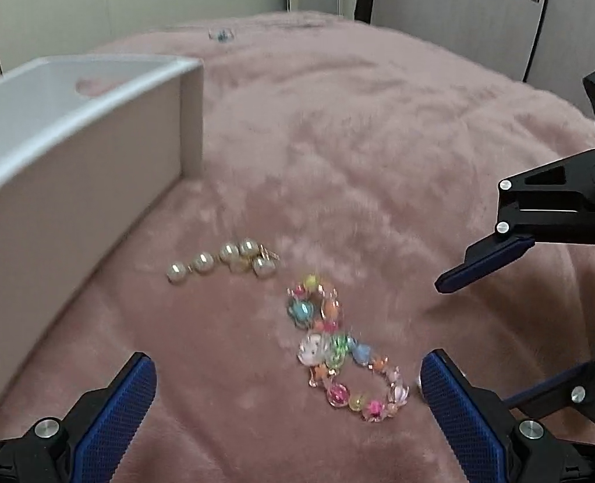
Of the spot at pixel (421, 476) and the pearl earring near (224, 259), the camera is closer to the spot at pixel (421, 476).
Checking the pink plush blanket near (340, 120) against the spot at pixel (138, 139), the one with less depth is the spot at pixel (138, 139).
Along the camera's viewing axis, the spot at pixel (88, 416) is 71 millimeters out.
As far as I can tell, the spot at pixel (311, 3) is 1456 millimeters from the camera.
The spot at pixel (78, 387) sits 139 millimeters from the camera.
Measured point to point, the pink plush blanket near (340, 120) and the spot at pixel (421, 476) are 318 millimeters apart.
The actual distance between the pearl earring near (224, 259) and the spot at pixel (138, 139) is close to 92 millimeters.
The distance from the spot at pixel (280, 209) to the spot at pixel (78, 387) is 173 millimeters.
